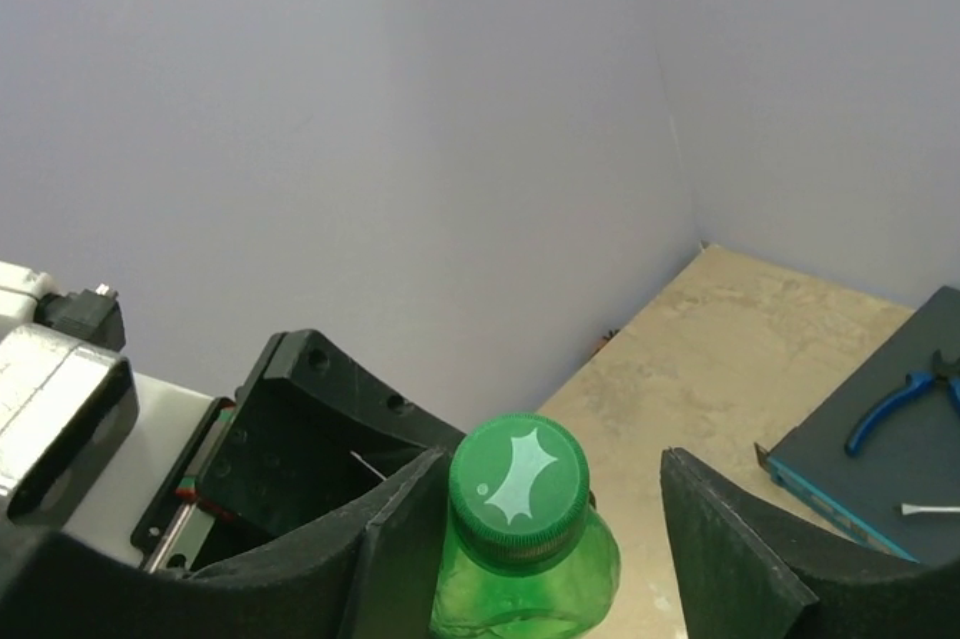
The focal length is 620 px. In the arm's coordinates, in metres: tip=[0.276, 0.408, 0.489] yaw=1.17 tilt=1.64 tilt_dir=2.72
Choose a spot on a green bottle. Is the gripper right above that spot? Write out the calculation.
Green bottle: pixel (530, 568)
Going straight down, the gripper lands at: (554, 467)
Gap right in the picture ≈ -0.010 m
Gap up in the picture ≈ -0.018 m
Picture right, in the arm's axes = (cos(yaw), sin(yaw)) = (cos(1.17), sin(1.17)) = (0.390, 0.921)
Picture up, in the arm's axes = (-sin(yaw), cos(yaw)) = (-0.921, 0.390)
Move = gap right * picture right + gap up * picture up = -0.010 * (0.390, 0.921) + (-0.018) * (-0.921, 0.390) = (0.013, -0.016) m
New position = tip + move = (0.276, 0.408) + (0.013, -0.016) = (0.289, 0.392) m
Length of the move = sqrt(0.013^2 + (-0.016)^2) = 0.021 m
Lined up (within 0.02 m)? 0.021 >= 0.02, so no
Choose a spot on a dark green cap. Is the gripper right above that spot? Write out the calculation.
Dark green cap: pixel (517, 475)
Going straight down, the gripper lands at: (554, 467)
Gap right in the picture ≈ -0.004 m
Gap up in the picture ≈ -0.010 m
Picture right, in the arm's axes = (cos(yaw), sin(yaw)) = (cos(1.17), sin(1.17)) = (0.390, 0.921)
Picture up, in the arm's axes = (-sin(yaw), cos(yaw)) = (-0.921, 0.390)
Move = gap right * picture right + gap up * picture up = -0.004 * (0.390, 0.921) + (-0.010) * (-0.921, 0.390) = (0.008, -0.008) m
New position = tip + move = (0.276, 0.408) + (0.008, -0.008) = (0.284, 0.400) m
Length of the move = sqrt(0.008^2 + (-0.008)^2) = 0.011 m
Lined up (within 0.02 m)? 0.011 < 0.02, so yes
